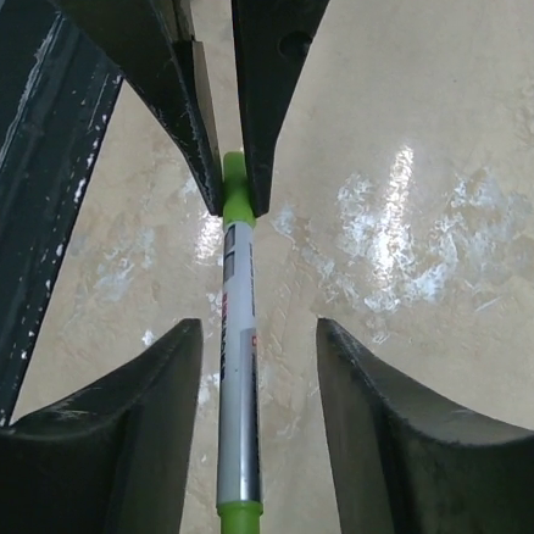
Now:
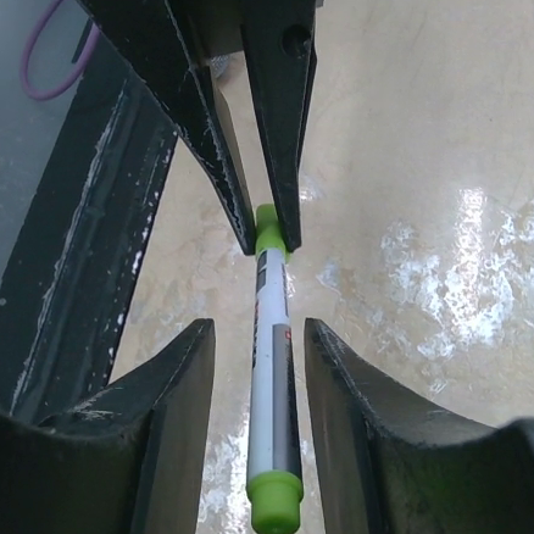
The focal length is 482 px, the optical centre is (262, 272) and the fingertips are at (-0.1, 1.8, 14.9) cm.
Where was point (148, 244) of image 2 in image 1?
[93, 172]
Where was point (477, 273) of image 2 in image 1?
[427, 233]
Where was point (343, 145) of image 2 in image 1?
[308, 88]
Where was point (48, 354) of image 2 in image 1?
out of view
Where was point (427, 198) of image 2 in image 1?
[387, 153]
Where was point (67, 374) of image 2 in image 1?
out of view
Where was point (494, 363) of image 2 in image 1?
[433, 320]
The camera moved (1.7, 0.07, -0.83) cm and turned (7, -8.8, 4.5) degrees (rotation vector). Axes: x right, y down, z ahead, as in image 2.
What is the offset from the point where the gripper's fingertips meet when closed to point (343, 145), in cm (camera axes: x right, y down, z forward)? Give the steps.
Match in image 1: (308, 88)
Lens distortion: small
With the camera's turn undone = (308, 88) rotated by (-7, 8.8, -4.5) degrees = (369, 143)
Shift in x = 369 - 343 = 26 px
Pixels from centre = 369 - 262 = 107 px
Depth = (focal length * move right - pixels from centre * move ahead) / shift = (482 * 1.7 - 107 * (-0.83)) / 26 = (819.4 - (-88.81)) / 26 = 908.21 / 26 = 34.9 cm
Right of the camera = (x - centre x) * depth / focal length = (343 - 262) * 34.9 / 482 = 5.9 cm
Down from the camera = (y - centre y) * depth / focal length = (145 - 272) * 34.9 / 482 = -9.2 cm
From the fingertips = (right, down, depth) - fingertips = (5.9, -9.2, 34.9) - (-0.1, 1.8, 14.9) = (6.0, -11.0, 20.0) cm
Between the fingers? no
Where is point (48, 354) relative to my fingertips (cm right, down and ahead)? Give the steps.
Match in image 1: out of view, so can't triangulate
Estimated depth ≈ 34.3 cm
Right of the camera ≈ -15.4 cm
Down from the camera ≈ 5.9 cm
From the fingertips = (right, down, depth) - fingertips = (-15.4, 5.9, 34.3) - (-0.1, 1.8, 14.9) = (-15.3, 4.1, 19.4) cm
Between the fingers? no
